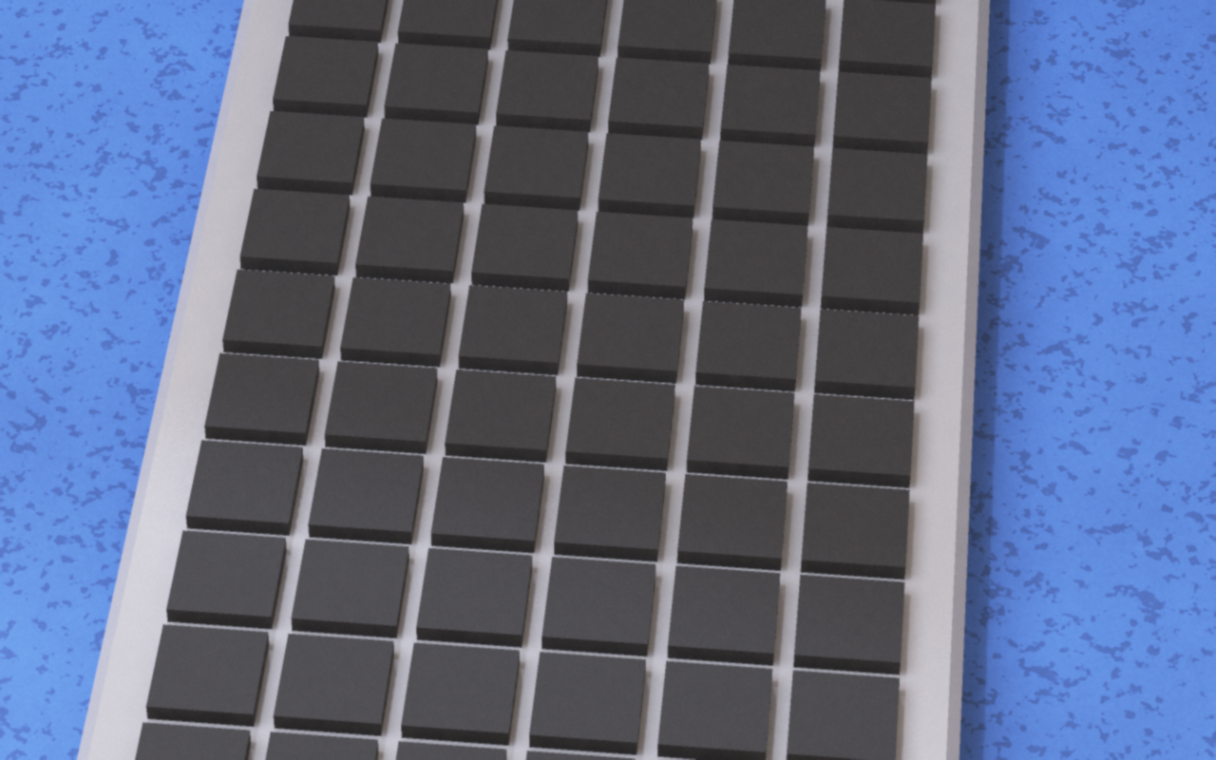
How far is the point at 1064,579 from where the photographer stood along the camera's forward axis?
68.0cm

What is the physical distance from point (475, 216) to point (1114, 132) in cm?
11.7

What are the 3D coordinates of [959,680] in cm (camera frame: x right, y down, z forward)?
(5.3, 4.5, 64.9)

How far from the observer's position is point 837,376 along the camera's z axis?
2.251 feet

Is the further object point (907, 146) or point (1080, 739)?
point (907, 146)

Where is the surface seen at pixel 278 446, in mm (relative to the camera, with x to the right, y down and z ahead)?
(-52, 10, 675)

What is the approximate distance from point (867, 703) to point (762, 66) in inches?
5.53

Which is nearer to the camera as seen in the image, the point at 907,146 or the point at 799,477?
the point at 799,477

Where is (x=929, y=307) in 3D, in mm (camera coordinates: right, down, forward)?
(52, -12, 701)

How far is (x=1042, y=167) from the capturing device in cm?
74.4

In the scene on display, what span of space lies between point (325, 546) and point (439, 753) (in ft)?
0.146

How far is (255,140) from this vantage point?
0.727 m

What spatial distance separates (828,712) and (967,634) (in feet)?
0.136

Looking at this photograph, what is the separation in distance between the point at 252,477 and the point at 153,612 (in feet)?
0.094

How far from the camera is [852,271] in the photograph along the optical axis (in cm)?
70.2

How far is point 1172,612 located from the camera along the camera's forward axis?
0.675m

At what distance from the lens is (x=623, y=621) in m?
0.650

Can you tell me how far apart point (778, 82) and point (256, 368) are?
0.357 ft

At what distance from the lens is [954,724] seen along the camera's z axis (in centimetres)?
64.2

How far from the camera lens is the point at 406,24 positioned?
74.3 centimetres
